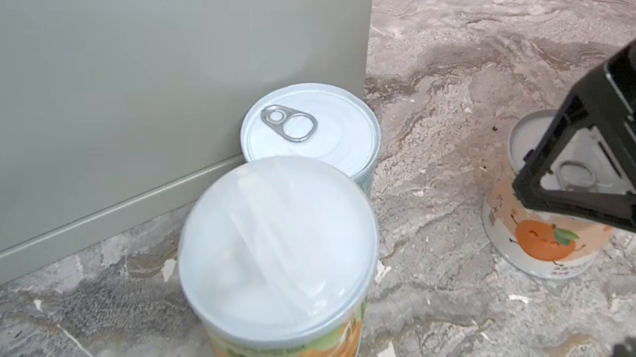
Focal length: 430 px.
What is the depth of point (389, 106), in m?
0.349
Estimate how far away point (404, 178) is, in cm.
30.2
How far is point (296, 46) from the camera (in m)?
0.246
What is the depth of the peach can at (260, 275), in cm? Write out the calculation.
Real span ≈ 6.9 cm
Edges: (177, 257), (364, 299)
Span in the image = √((364 − 177)² + (299 − 257)²) = 192 px
Depth = focal length × real span / span in the image = 430 × 6.9 / 192 = 15.5 cm
